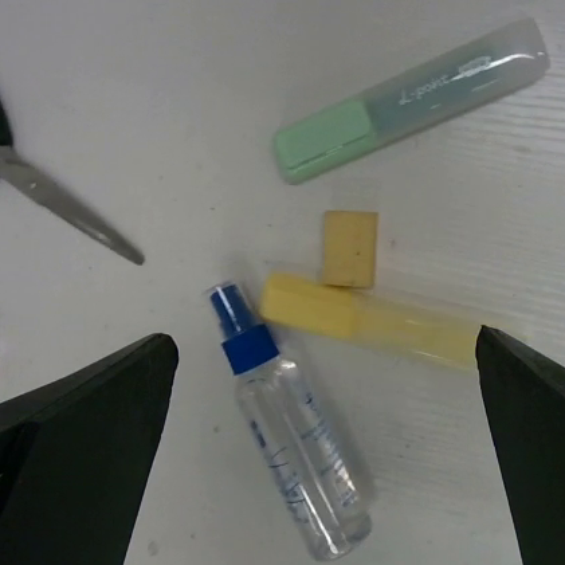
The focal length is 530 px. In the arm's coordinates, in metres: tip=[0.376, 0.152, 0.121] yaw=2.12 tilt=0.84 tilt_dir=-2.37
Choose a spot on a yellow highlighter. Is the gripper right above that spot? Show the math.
Yellow highlighter: at (368, 322)
Spot straight below the gripper: (378, 307)
Offset right in the picture ≈ -0.005 m
Offset up in the picture ≈ -0.005 m
Picture right, in the arm's axes = (cos(yaw), sin(yaw)) = (cos(2.12), sin(2.12)) = (-0.522, 0.853)
Picture up, in the arm's axes = (-sin(yaw), cos(yaw)) = (-0.853, -0.522)
Move = offset right * picture right + offset up * picture up = -0.005 * (-0.522, 0.853) + (-0.005) * (-0.853, -0.522) = (0.007, -0.002) m
Goal = tip + move = (0.376, 0.152) + (0.007, -0.002) = (0.383, 0.150) m
Length of the move = sqrt(0.007^2 + (-0.002)^2) = 0.007 m
Lined up (within 0.02 m)? 0.007 < 0.02, so yes
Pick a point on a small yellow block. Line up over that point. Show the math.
Small yellow block: at (349, 247)
Spot straight below the gripper: (378, 307)
Offset right in the picture ≈ -0.012 m
Offset up in the picture ≈ 0.026 m
Picture right, in the arm's axes = (cos(yaw), sin(yaw)) = (cos(2.12), sin(2.12)) = (-0.522, 0.853)
Picture up, in the arm's axes = (-sin(yaw), cos(yaw)) = (-0.853, -0.522)
Move = offset right * picture right + offset up * picture up = -0.012 * (-0.522, 0.853) + 0.026 * (-0.853, -0.522) = (-0.016, -0.024) m
Goal = tip + move = (0.376, 0.152) + (-0.016, -0.024) = (0.360, 0.128) m
Length of the move = sqrt((-0.016)^2 + (-0.024)^2) = 0.029 m
Lined up before the move (within 0.02 m)? 0.029 >= 0.02, so no
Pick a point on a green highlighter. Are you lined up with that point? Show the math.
Green highlighter: at (408, 99)
Spot straight below the gripper: (378, 307)
Offset right in the picture ≈ 0.014 m
Offset up in the picture ≈ 0.086 m
Picture right, in the arm's axes = (cos(yaw), sin(yaw)) = (cos(2.12), sin(2.12)) = (-0.522, 0.853)
Picture up, in the arm's axes = (-sin(yaw), cos(yaw)) = (-0.853, -0.522)
Move = offset right * picture right + offset up * picture up = 0.014 * (-0.522, 0.853) + 0.086 * (-0.853, -0.522) = (-0.081, -0.033) m
Goal = tip + move = (0.376, 0.152) + (-0.081, -0.033) = (0.295, 0.119) m
Length of the move = sqrt((-0.081)^2 + (-0.033)^2) = 0.087 m
Lined up (within 0.02 m)? 0.087 >= 0.02, so no
